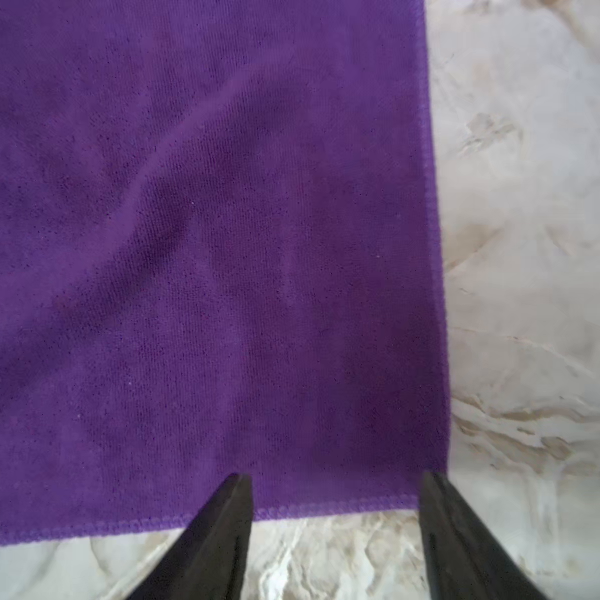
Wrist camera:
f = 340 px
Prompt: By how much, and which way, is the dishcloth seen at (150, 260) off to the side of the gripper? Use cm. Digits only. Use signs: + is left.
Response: 8.4

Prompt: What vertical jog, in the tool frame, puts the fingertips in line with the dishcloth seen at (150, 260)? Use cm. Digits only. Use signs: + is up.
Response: 3.5

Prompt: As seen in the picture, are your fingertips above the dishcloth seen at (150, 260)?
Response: no

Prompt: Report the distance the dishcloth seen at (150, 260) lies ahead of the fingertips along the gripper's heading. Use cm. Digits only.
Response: 7.7

